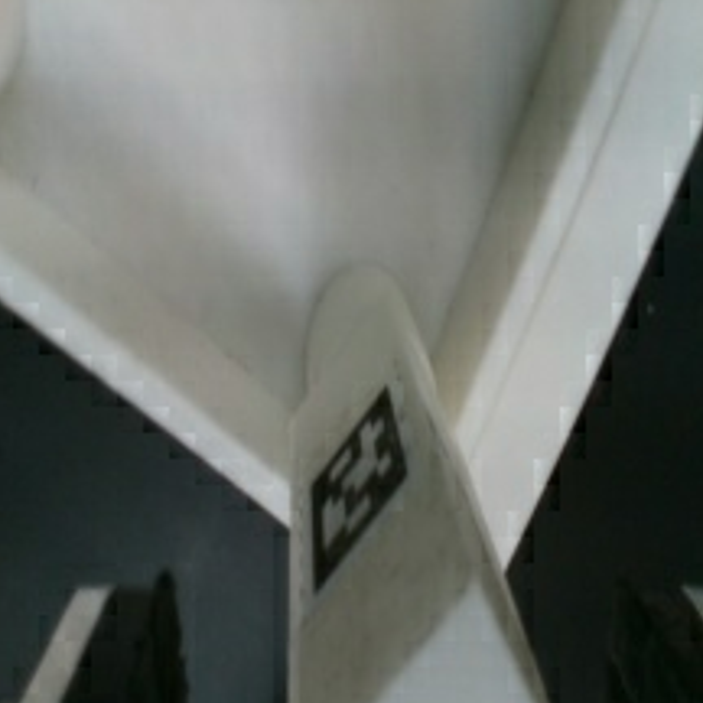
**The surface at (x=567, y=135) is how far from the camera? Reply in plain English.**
Relative to the camera, the surface at (x=567, y=135) sits at a depth of 12.3 centimetres.

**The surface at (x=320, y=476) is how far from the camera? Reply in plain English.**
Relative to the camera, the surface at (x=320, y=476) sits at a depth of 10.5 centimetres.

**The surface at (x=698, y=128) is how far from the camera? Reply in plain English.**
Relative to the camera, the surface at (x=698, y=128) sits at a depth of 12.2 centimetres.

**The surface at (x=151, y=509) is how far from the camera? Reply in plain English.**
Relative to the camera, the surface at (x=151, y=509) sits at a depth of 16.2 centimetres.

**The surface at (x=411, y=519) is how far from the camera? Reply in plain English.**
Relative to the camera, the surface at (x=411, y=519) sits at a depth of 7.9 centimetres.

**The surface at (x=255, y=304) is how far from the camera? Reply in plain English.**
Relative to the camera, the surface at (x=255, y=304) sits at a depth of 14.8 centimetres.

